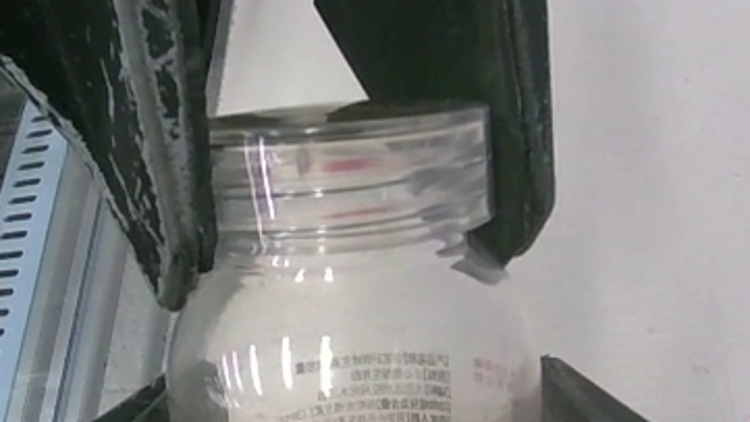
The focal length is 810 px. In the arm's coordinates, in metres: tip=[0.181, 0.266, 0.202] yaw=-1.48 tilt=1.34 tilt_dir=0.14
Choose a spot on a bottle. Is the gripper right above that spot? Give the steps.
Bottle: at (352, 366)
Spot straight below the gripper: (373, 373)
Error right in the picture ≈ 0.010 m, ignoring height (the point only appears left of the landing spot because of the viewpoint)
Error up in the picture ≈ -0.017 m
Picture right, in the arm's axes = (cos(yaw), sin(yaw)) = (cos(-1.48), sin(-1.48)) = (0.091, -0.996)
Picture up, in the arm's axes = (-sin(yaw), cos(yaw)) = (0.996, 0.091)
Move = error right × picture right + error up × picture up = 0.010 × (0.091, -0.996) + (-0.017) × (0.996, 0.091) = (-0.016, -0.012) m
Goal = tip + move = (0.181, 0.266) + (-0.016, -0.012) = (0.165, 0.254) m
Distance to move = √((-0.016)² + (-0.012)²) = 0.02000 m
Lined up (within 0.02 m)? 0.02000 ≥ 0.02, so no
